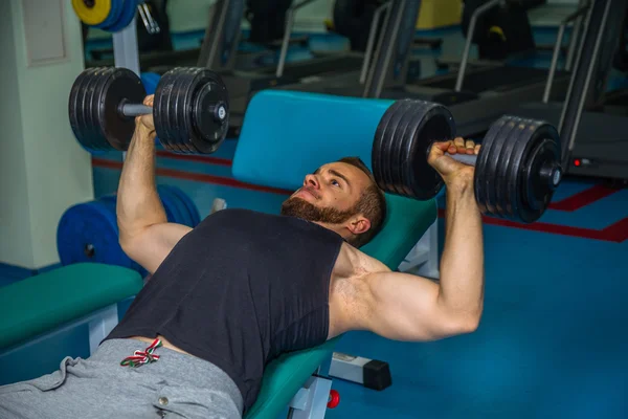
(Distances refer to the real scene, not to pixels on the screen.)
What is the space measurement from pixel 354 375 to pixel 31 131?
1.67 meters

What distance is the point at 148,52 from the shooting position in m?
7.56

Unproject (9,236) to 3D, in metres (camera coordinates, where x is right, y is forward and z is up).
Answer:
(-1.25, 3.49, -0.11)

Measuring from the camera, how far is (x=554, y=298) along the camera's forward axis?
3.08m

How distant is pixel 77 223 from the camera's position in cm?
287

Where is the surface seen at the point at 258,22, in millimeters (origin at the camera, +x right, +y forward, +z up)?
(-484, 7352, 1614)

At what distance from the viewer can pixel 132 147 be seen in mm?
2193

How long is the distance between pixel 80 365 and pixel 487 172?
88cm

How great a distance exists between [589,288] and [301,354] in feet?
5.43

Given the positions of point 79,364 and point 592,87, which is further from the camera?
point 592,87

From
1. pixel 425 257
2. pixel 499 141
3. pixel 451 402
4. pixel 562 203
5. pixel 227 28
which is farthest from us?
pixel 227 28

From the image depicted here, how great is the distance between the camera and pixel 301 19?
412 inches

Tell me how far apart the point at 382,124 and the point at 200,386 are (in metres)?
0.66

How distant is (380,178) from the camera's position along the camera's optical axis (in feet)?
5.99

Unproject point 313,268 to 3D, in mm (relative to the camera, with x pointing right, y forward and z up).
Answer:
(-1, 1807, -126)

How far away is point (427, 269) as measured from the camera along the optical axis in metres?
3.23

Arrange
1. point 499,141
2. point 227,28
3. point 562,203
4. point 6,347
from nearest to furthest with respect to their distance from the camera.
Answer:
point 499,141 → point 6,347 → point 562,203 → point 227,28

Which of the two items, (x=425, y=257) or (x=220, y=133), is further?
(x=425, y=257)

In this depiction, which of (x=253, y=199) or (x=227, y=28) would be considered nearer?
(x=253, y=199)

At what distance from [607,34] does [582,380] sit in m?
2.37

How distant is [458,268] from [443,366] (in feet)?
3.62

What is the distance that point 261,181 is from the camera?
2.54 metres

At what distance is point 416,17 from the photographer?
4.93 meters
